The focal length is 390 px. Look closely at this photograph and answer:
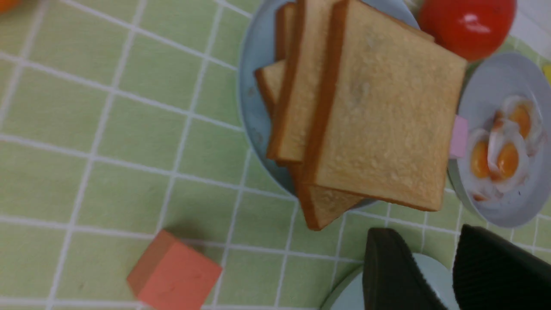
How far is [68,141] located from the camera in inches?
8.82

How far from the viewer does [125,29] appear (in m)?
0.24

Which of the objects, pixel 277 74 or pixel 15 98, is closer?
pixel 15 98

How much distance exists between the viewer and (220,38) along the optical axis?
0.27 metres

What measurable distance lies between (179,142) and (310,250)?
13.2 centimetres

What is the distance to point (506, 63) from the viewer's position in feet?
1.41

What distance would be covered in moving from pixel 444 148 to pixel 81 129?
9.54 inches

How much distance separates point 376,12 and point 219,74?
0.11 m

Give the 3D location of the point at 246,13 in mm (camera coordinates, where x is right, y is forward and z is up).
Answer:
(-23, 285, 107)

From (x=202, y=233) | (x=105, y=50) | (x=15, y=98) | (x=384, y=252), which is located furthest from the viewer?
(x=202, y=233)

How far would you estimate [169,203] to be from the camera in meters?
0.25

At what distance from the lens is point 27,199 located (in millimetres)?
213

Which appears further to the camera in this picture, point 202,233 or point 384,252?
point 202,233

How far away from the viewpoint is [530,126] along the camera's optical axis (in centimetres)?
45.1

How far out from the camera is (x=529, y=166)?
1.489 feet

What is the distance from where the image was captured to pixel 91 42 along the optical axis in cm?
23.3

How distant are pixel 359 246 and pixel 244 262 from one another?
0.355ft

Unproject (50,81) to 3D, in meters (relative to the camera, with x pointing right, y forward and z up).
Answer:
(-0.128, 0.221, 0.045)

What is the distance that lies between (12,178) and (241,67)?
0.15m

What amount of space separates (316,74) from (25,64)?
0.17 meters

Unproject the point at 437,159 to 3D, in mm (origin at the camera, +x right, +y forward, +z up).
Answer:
(114, 280, 0)

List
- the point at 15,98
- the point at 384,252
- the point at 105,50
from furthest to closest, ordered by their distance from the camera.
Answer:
the point at 105,50, the point at 15,98, the point at 384,252

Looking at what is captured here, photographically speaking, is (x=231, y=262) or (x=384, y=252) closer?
(x=384, y=252)
